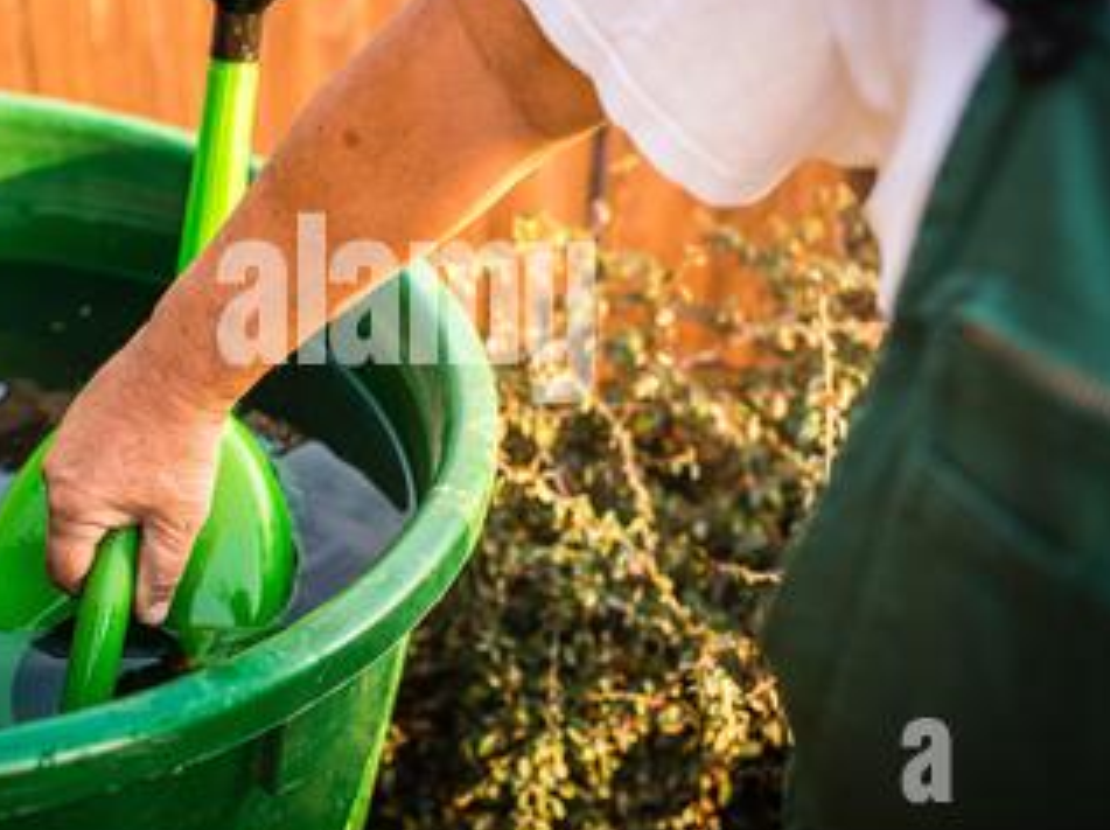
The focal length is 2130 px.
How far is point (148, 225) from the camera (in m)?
1.491
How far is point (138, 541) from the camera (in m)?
1.123
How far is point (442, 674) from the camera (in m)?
1.719
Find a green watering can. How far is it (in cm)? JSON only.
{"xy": [246, 509], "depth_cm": 118.8}
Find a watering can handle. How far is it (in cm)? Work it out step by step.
Location: (103, 621)
Endpoints: (82, 705), (124, 530)
Size in pixels = √((124 − 82)² + (705 − 530)²) = 180 px
Actual size ≈ 9.3 cm
Distance from the camera = focal length × actual size / size in pixels = 2130 × 9.3 / 180 = 110.0 cm
